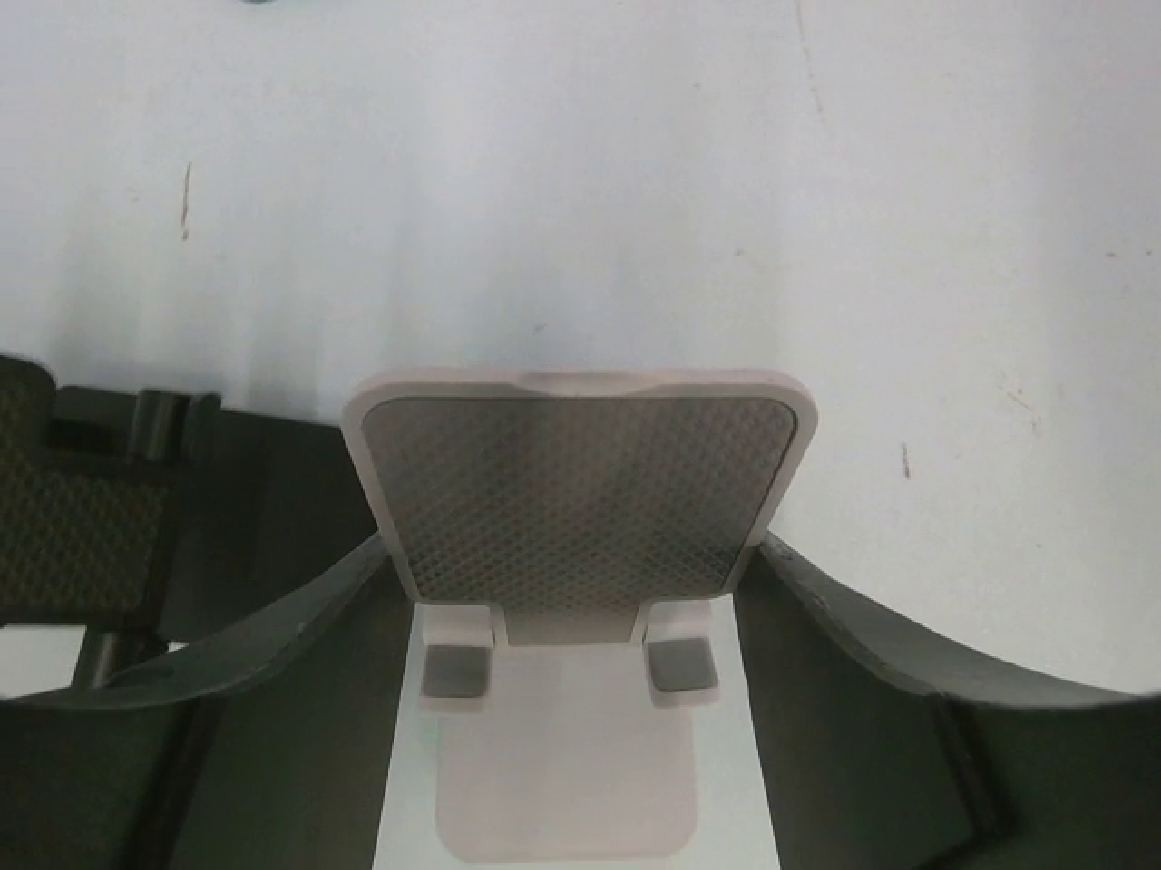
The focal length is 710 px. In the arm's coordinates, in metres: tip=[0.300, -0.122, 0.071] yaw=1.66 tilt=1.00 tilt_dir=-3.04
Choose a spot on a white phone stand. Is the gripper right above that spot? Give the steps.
White phone stand: at (577, 499)
Spot straight below the gripper: (577, 524)
Gap right in the image ~ 0.001 m
Gap up in the image ~ 0.004 m
Image right, in the arm's axes = (cos(yaw), sin(yaw)) = (cos(1.66), sin(1.66)) = (-0.089, 0.996)
Image up, in the arm's axes = (-sin(yaw), cos(yaw)) = (-0.996, -0.089)
Move = gap right * image right + gap up * image up = 0.001 * (-0.089, 0.996) + 0.004 * (-0.996, -0.089) = (-0.004, 0.001) m
Target = tip + move = (0.300, -0.122) + (-0.004, 0.001) = (0.296, -0.121) m
Length of the move = sqrt((-0.004)**2 + 0.001**2) = 0.004 m
Lined up (within 0.02 m)? 0.004 < 0.02, so yes
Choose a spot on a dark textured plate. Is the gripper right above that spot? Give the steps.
Dark textured plate: at (73, 526)
Spot straight below the gripper: (577, 524)
Gap right in the image ~ -0.101 m
Gap up in the image ~ -0.001 m
Image right, in the arm's axes = (cos(yaw), sin(yaw)) = (cos(1.66), sin(1.66)) = (-0.089, 0.996)
Image up, in the arm's axes = (-sin(yaw), cos(yaw)) = (-0.996, -0.089)
Move = gap right * image right + gap up * image up = -0.101 * (-0.089, 0.996) + (-0.001) * (-0.996, -0.089) = (0.010, -0.101) m
Target = tip + move = (0.300, -0.122) + (0.010, -0.101) = (0.310, -0.223) m
Length of the move = sqrt(0.010**2 + (-0.101)**2) = 0.101 m
Lined up (within 0.02 m)? 0.101 >= 0.02, so no
